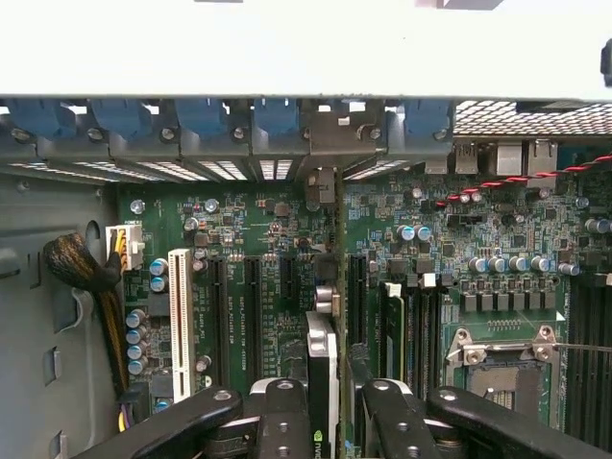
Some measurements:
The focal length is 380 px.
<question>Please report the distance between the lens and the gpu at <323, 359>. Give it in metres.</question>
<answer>0.149 metres</answer>
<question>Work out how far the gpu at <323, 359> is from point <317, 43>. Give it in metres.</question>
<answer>0.117 metres</answer>
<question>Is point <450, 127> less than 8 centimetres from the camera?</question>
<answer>nope</answer>
